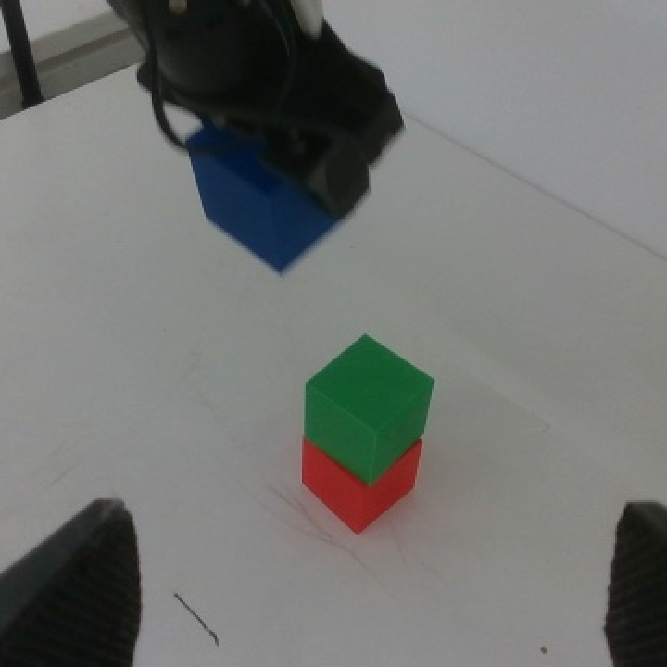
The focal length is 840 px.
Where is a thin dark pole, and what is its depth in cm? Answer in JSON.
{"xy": [21, 58], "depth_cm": 79.7}
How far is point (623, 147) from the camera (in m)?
0.656
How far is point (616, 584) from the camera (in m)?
0.115
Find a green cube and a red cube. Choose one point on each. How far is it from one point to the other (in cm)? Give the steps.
Green cube: pixel (369, 391), depth ~ 43.9 cm
Red cube: pixel (354, 499), depth ~ 48.2 cm
Difference across the image ~ 6.5 cm
Depth difference = 48.2 - 43.9 = 4.3 cm
Total distance = sqrt(difference across the image**2 + depth difference**2) = sqrt(6.5**2 + 4.3**2) = 7.8 cm
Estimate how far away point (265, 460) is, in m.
0.533
